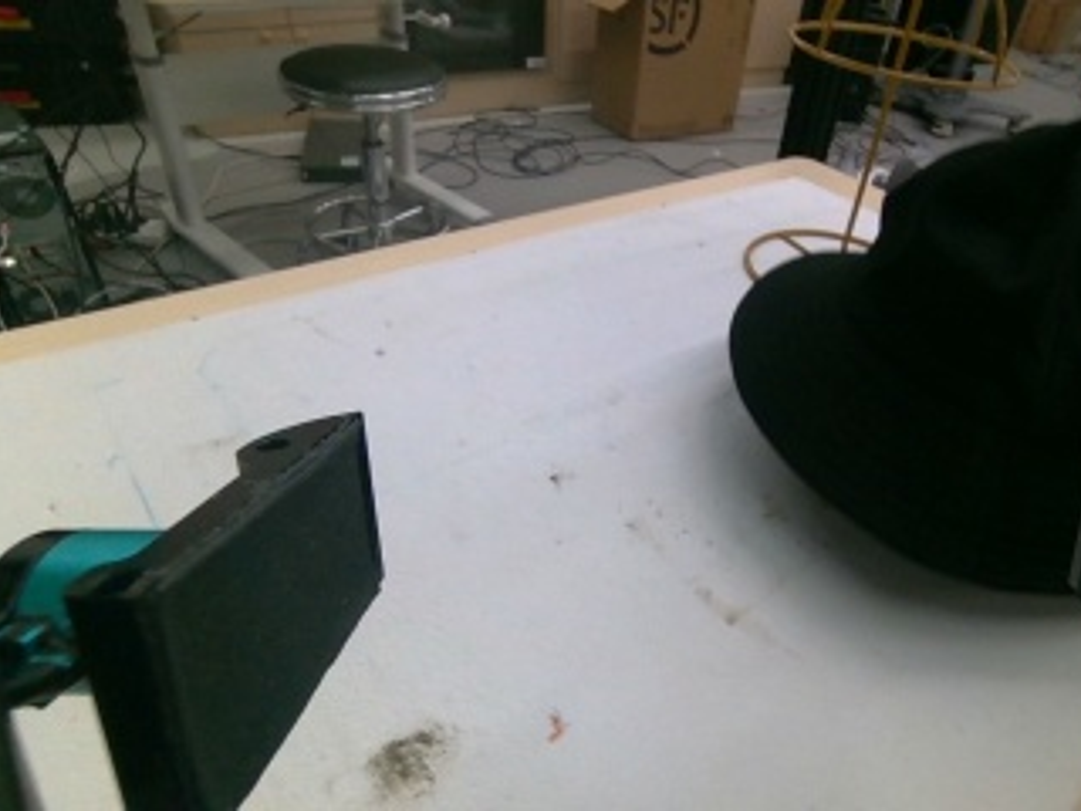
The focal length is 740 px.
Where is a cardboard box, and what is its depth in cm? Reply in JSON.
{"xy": [670, 59], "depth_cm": 274.0}
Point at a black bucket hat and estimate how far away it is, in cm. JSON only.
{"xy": [937, 356], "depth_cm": 35.3}
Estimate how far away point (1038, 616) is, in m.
0.354
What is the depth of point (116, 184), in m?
1.958
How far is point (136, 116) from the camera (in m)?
2.340
